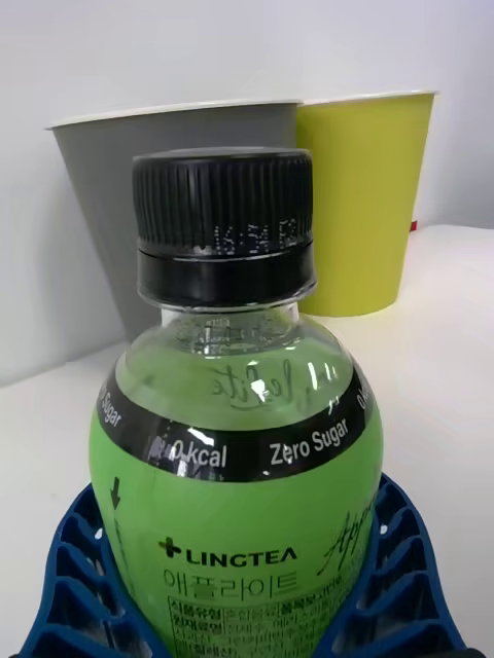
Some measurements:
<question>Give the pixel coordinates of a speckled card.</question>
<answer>I'd need a view that shows the speckled card, and this one doesn't.</answer>
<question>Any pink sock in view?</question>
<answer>Nope</answer>
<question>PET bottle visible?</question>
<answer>Yep</answer>
